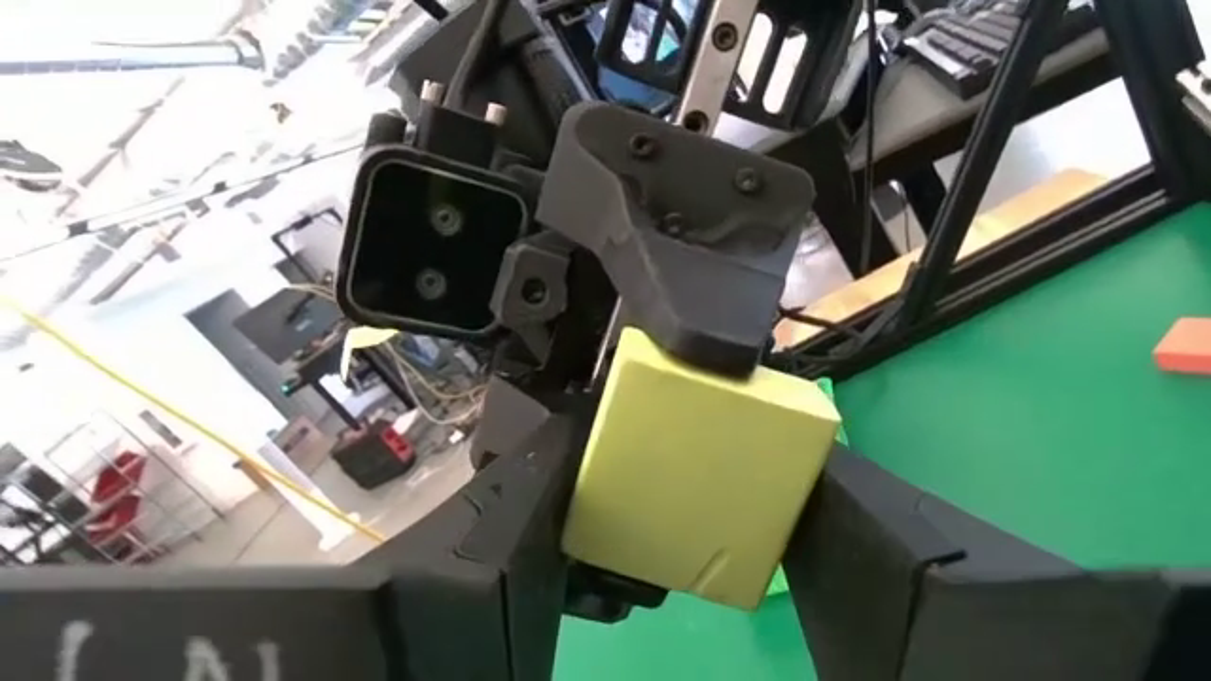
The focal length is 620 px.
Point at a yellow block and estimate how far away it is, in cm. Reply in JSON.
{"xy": [708, 443], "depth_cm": 8.2}
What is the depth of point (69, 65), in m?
3.48
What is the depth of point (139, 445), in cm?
413.9
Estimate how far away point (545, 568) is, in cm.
7.8
